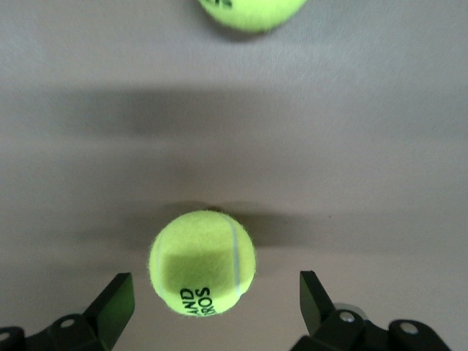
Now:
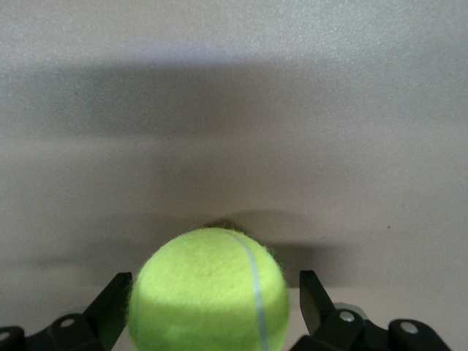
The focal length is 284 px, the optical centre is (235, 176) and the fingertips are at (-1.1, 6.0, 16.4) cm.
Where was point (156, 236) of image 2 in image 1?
[164, 216]
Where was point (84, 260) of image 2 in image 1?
[112, 236]
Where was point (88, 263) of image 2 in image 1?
[114, 239]
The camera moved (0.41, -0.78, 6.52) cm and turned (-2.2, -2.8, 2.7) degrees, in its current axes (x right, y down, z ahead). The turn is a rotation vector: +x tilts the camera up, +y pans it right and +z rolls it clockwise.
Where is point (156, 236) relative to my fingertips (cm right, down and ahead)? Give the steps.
Same point in image 1: (164, 216)
Lens distortion: small
Without the rotation = (164, 216) rotated by (2.2, 2.8, -2.7) degrees = (181, 207)
Disparity in y = 207 - 236 = -29 px
Pixels from centre = 207 - 176 = 31 px
Depth = (focal length * move down - pixels from centre * move ahead) / disparity = (284 * (-0.78) - 31 * 6.52) / (-29) = (-221.52 - 202.12) / (-29) = -423.64 / (-29) = 14.6 cm
Right of the camera = (x - centre x) * depth / focal length = (156 - 235) * 14.6 / 284 = -4.1 cm
Down from the camera = (y - centre y) * depth / focal length = (236 - 176) * 14.6 / 284 = 3.1 cm
From the fingertips = (right, down, depth) - fingertips = (-4.1, 3.1, 14.6) - (-1.1, 6.0, 16.4) = (-3.0, -2.9, -1.8) cm
Is that point where the fingertips would close? no
